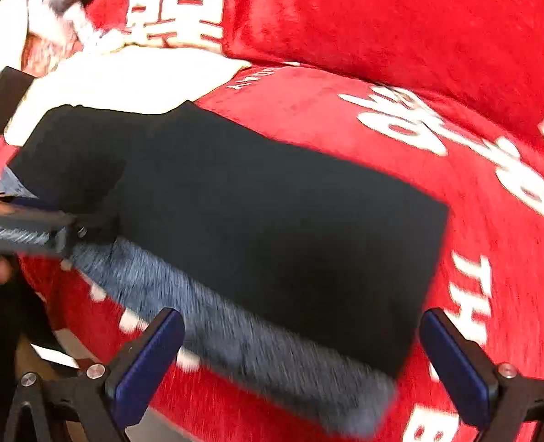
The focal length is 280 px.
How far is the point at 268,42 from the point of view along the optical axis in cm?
43.9

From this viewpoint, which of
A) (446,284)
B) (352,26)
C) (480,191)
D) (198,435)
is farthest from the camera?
(352,26)

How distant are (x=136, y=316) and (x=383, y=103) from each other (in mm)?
368

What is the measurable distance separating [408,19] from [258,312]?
1.364 feet

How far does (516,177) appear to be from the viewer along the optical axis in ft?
0.809

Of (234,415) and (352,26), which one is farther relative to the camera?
(352,26)

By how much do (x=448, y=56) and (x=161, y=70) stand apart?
0.466 meters

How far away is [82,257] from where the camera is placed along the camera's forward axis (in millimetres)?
196

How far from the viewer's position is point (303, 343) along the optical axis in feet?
0.499

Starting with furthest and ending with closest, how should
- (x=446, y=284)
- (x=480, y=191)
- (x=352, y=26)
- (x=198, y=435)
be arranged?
(x=352, y=26), (x=480, y=191), (x=446, y=284), (x=198, y=435)

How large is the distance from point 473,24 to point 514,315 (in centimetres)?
37.2

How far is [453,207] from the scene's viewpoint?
212 mm

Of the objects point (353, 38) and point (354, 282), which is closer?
point (354, 282)

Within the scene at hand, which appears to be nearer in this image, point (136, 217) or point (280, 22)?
point (136, 217)

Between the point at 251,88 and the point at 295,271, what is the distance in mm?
287

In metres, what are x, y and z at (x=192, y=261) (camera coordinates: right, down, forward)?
(-0.053, 0.027, 0.182)

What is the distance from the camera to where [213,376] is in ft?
0.497

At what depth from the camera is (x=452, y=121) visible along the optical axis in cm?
32.2

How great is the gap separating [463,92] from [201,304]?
431 millimetres

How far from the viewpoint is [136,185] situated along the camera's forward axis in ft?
0.711

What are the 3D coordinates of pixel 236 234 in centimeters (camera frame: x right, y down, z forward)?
(-2.4, 0.9, 18.9)

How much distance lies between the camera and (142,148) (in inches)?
9.47

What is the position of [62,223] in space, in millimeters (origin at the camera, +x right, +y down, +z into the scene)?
(-149, 1, 159)
